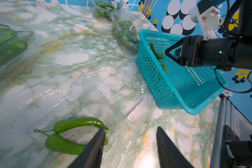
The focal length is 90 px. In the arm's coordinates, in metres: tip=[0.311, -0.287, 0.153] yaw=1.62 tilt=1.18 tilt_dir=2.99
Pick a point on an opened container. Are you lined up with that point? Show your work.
Opened container: pixel (91, 92)
Where the gripper would land if lowered straight down: (100, 145)
Gap right in the picture ~ -0.042 m
Gap up in the picture ~ 0.103 m
Picture right, in the arm's axes = (cos(yaw), sin(yaw)) = (cos(1.62), sin(1.62)) = (-0.049, 0.999)
Picture up, in the arm's axes = (-sin(yaw), cos(yaw)) = (-0.999, -0.049)
Move = gap right * picture right + gap up * picture up = -0.042 * (-0.049, 0.999) + 0.103 * (-0.999, -0.049) = (-0.101, -0.047) m
Target = tip + move = (0.311, -0.287) + (-0.101, -0.047) = (0.210, -0.334) m
Length of the move = sqrt((-0.101)**2 + (-0.047)**2) = 0.111 m
Lined up (within 0.02 m)? 0.111 >= 0.02, so no
